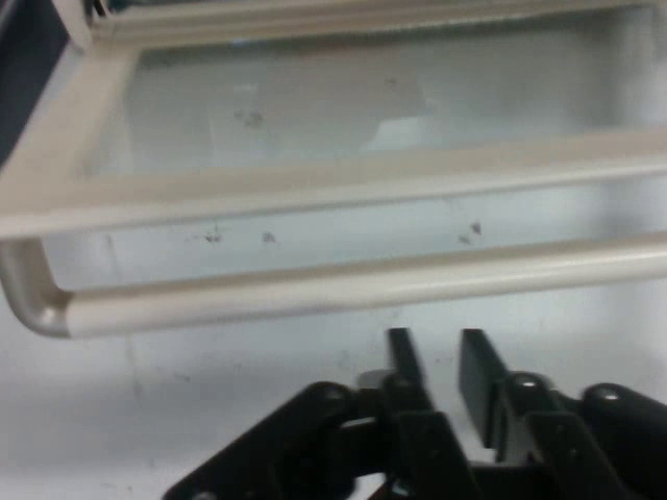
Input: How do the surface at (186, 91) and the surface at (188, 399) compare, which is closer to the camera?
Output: surface at (188, 399)
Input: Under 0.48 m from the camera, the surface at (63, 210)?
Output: Yep
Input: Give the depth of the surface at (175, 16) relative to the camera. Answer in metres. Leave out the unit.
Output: 0.428
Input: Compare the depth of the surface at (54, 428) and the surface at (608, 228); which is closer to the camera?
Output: surface at (54, 428)
